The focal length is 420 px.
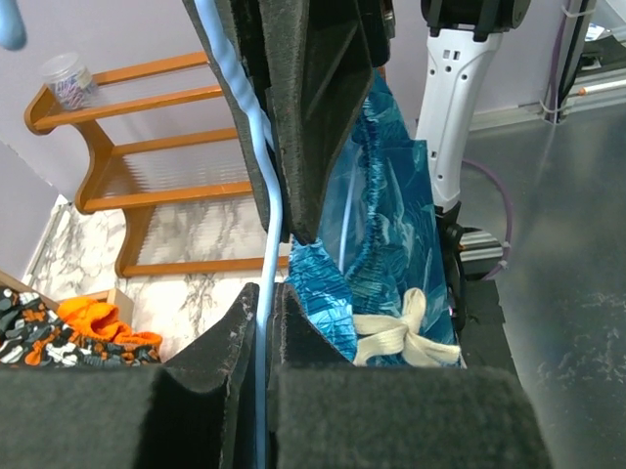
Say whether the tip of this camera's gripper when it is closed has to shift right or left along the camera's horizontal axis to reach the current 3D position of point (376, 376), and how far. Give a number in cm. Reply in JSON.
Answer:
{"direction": "right", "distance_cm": 2.0}

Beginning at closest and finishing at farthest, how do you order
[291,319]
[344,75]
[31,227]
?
1. [291,319]
2. [344,75]
3. [31,227]

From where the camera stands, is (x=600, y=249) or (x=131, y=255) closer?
(x=600, y=249)

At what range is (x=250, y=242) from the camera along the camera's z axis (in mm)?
740

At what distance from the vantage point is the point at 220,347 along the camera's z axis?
8.6 cm

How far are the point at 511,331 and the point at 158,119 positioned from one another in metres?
0.643

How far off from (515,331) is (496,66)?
0.442 meters

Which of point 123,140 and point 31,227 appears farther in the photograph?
point 31,227

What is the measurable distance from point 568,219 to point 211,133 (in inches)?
22.35

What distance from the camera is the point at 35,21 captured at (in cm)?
65.0

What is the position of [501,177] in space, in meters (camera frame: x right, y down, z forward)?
(0.308, -0.094, 0.710)

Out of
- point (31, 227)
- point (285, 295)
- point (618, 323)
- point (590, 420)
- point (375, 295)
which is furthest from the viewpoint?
point (31, 227)

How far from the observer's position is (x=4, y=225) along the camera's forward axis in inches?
31.80

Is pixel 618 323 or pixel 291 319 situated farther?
pixel 618 323

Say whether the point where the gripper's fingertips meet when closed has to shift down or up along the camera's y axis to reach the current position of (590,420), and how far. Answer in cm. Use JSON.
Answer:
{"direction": "down", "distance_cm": 18.8}

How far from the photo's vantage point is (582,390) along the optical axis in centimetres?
50.4

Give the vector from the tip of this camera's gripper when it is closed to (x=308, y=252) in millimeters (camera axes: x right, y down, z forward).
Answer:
(13, -12, 62)

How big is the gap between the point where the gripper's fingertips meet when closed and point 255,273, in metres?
0.560

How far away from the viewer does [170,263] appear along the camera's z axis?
0.753m

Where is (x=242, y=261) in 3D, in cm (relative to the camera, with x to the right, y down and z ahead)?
(-11.8, 4.5, 69.8)

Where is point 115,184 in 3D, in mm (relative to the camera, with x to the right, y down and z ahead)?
(-329, -84, 688)

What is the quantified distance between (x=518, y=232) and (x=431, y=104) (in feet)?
0.949

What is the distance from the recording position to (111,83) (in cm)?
60.8

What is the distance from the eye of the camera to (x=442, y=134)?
1.531ft

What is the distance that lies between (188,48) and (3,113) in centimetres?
41.2

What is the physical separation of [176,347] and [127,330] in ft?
0.337

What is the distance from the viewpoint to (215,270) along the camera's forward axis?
2.321 feet
